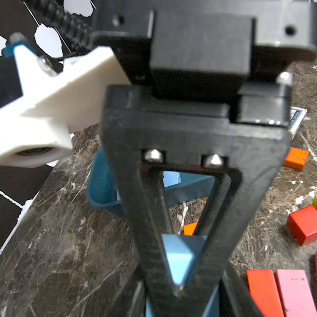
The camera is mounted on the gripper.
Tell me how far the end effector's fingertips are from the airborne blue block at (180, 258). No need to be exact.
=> 1 inch
